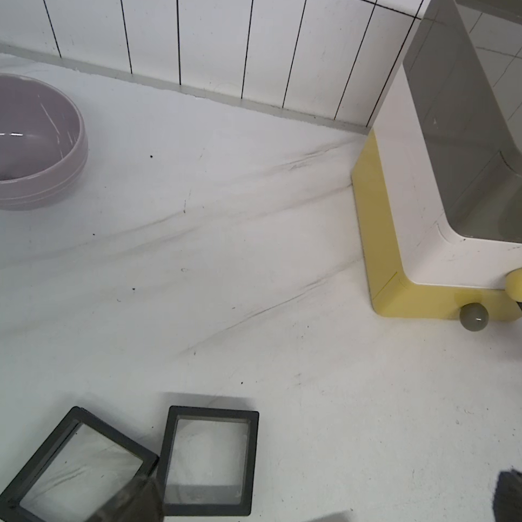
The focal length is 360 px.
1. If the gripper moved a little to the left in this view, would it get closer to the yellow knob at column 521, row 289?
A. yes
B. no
B
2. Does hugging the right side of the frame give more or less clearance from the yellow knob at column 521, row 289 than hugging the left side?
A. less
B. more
A
